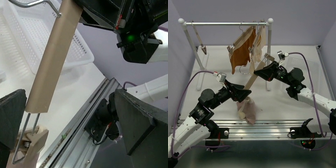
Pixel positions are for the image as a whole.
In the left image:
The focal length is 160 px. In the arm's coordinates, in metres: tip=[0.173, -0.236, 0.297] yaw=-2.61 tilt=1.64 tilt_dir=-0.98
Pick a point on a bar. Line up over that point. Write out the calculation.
Bar: at (52, 51)
Going straight down, the gripper lands at: (50, 108)
Gap right in the picture ≈ -0.026 m
Gap up in the picture ≈ 0.033 m
Picture right, in the arm's axes = (cos(yaw), sin(yaw)) = (cos(-2.61), sin(-2.61)) = (-0.862, -0.507)
Picture up, in the arm's axes = (-sin(yaw), cos(yaw)) = (0.507, -0.862)
Move = gap right × picture right + gap up × picture up = -0.026 × (-0.862, -0.507) + 0.033 × (0.507, -0.862) = (0.039, -0.015) m
New position = tip + move = (0.173, -0.236) + (0.039, -0.015) = (0.212, -0.251) m
Distance to move = √(0.039² + (-0.015)²) = 0.042 m
Lined up before moving (within 0.02 m)? 0.042 ≥ 0.02, so no
